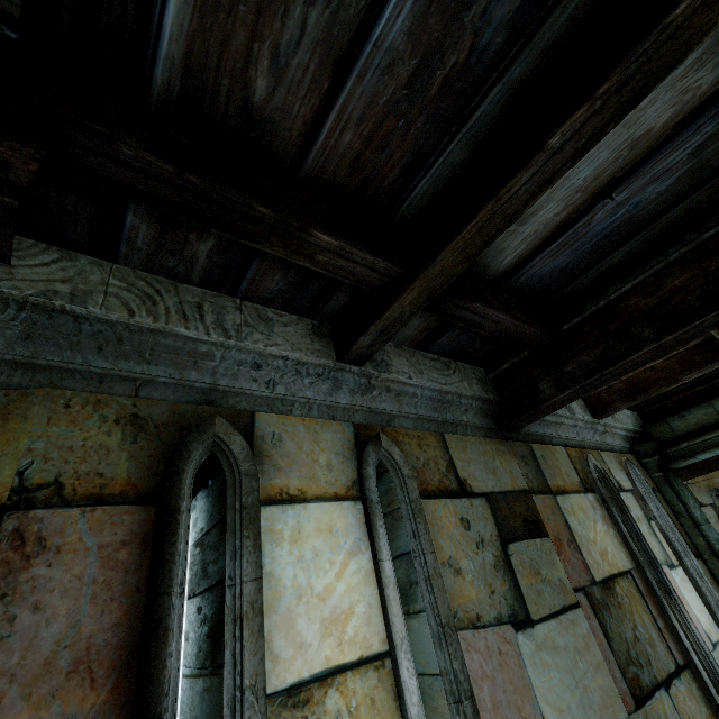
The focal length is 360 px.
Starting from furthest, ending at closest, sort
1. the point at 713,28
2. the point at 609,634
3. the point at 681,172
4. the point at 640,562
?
the point at 640,562, the point at 609,634, the point at 681,172, the point at 713,28

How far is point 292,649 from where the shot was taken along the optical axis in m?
1.34

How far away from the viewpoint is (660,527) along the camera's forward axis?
373cm

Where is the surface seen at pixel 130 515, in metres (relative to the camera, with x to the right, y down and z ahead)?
(-0.82, 0.56, 1.30)

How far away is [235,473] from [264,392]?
441mm

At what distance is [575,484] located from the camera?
10.7ft

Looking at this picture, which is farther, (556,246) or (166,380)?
(556,246)

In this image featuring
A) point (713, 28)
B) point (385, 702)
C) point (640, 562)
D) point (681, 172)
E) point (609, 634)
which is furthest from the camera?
point (640, 562)

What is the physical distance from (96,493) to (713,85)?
114 inches

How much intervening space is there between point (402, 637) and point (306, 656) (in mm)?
446

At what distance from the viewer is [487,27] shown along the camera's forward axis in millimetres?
1184

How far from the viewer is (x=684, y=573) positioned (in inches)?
138

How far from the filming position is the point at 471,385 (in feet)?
9.34

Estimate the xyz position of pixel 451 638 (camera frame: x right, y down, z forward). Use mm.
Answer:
(429, 1307, 1684)

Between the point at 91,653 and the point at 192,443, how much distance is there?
692 millimetres

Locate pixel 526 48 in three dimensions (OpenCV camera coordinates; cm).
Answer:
(58, -108, 125)

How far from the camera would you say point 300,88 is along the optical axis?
4.01 feet

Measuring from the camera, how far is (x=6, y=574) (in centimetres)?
105

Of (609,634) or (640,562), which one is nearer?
(609,634)

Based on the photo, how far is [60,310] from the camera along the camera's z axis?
141 centimetres

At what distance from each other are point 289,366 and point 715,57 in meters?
2.21

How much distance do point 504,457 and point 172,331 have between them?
99.7 inches

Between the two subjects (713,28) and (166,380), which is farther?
(166,380)
